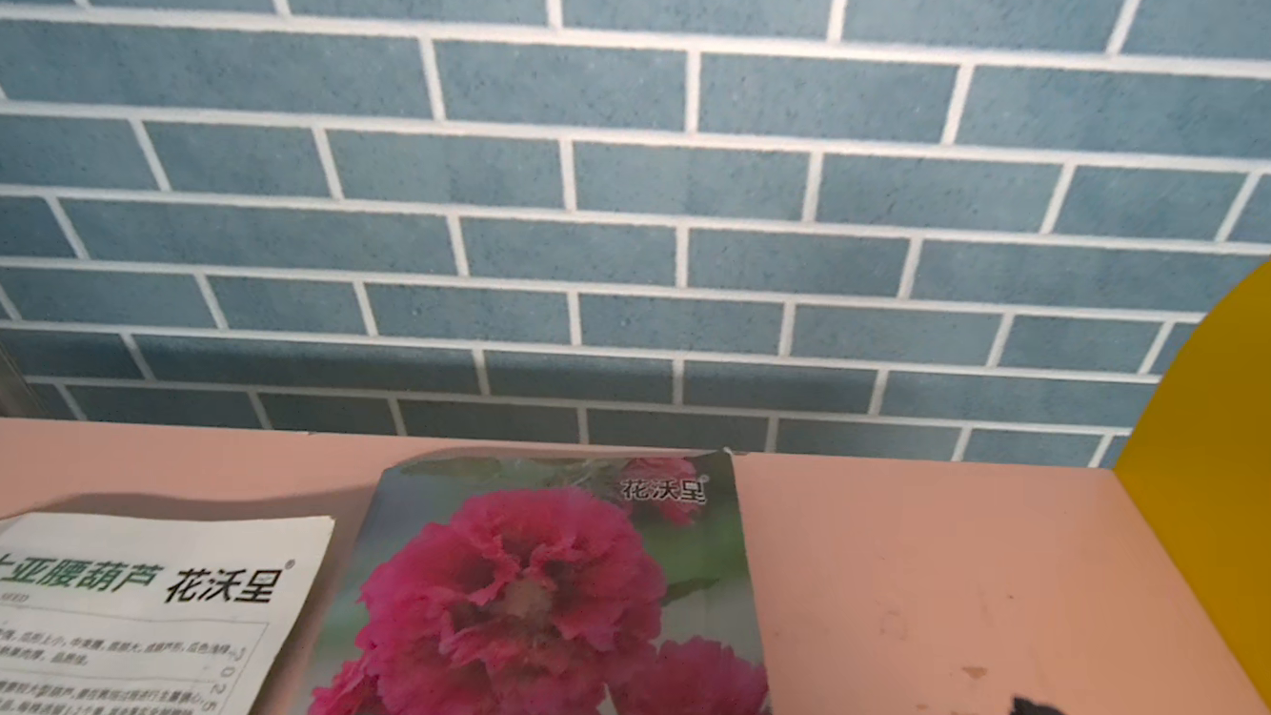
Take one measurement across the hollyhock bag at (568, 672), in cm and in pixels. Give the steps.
Actual span ≈ 11.2 cm
Edges: (306, 678), (764, 669)
Apparent span = √((764 − 306)² + (678 − 669)²) = 458 px
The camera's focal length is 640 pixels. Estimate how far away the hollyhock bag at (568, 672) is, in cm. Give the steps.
Depth = focal length × actual span / apparent span = 640 × 11.2 / 458 = 15.7 cm
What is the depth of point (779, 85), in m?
0.299
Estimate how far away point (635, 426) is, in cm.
42.3
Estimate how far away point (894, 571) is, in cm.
18.7
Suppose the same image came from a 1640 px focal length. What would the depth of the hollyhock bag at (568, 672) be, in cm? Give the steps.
Depth = focal length × actual span / apparent span = 1640 × 11.2 / 458 = 40.1 cm
